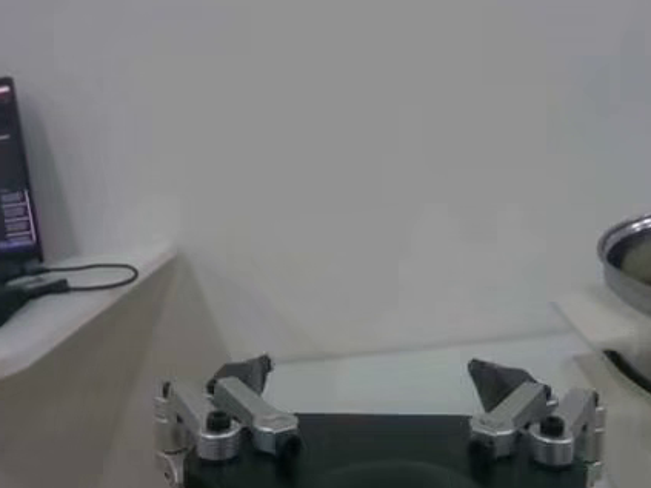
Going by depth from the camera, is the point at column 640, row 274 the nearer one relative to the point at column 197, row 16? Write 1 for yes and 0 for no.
1
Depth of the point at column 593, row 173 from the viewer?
26.0 in
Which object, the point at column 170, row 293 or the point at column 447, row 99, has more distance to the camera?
the point at column 170, row 293
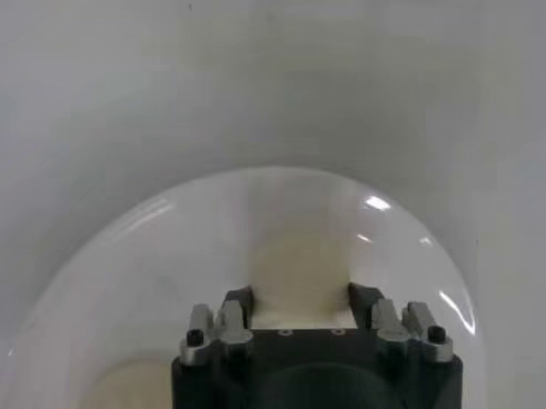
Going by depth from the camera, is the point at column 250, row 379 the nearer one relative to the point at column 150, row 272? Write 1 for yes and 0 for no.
1
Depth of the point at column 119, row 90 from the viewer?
8.9 in
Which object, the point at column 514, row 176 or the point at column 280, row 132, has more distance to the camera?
the point at column 514, row 176
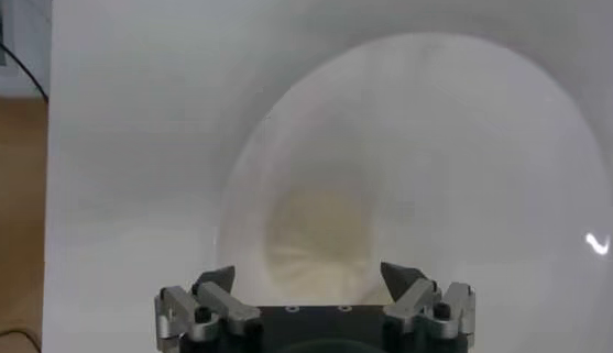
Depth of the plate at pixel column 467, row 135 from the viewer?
11.1 in
